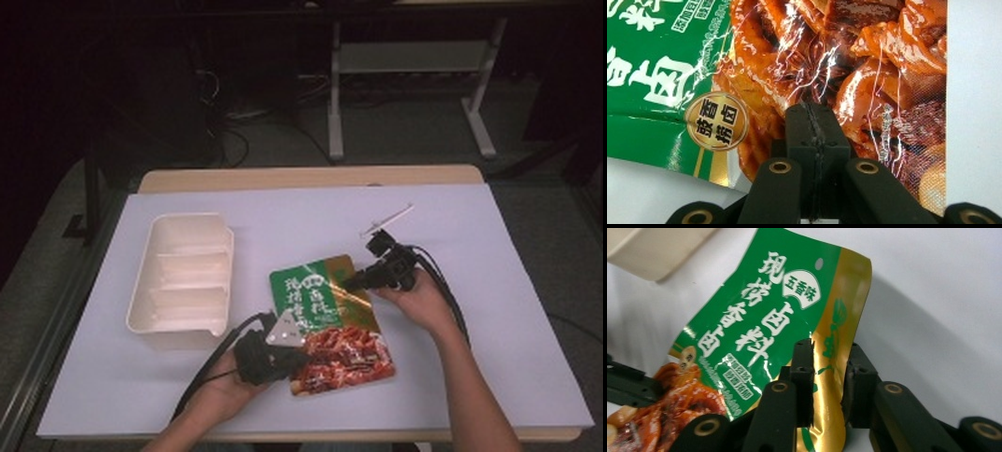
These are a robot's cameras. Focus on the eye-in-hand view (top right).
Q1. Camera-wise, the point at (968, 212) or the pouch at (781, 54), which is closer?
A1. point at (968, 212)

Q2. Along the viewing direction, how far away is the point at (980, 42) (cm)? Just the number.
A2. 13.4

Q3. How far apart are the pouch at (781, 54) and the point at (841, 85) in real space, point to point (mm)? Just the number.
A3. 28

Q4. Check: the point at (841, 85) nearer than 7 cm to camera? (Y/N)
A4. N

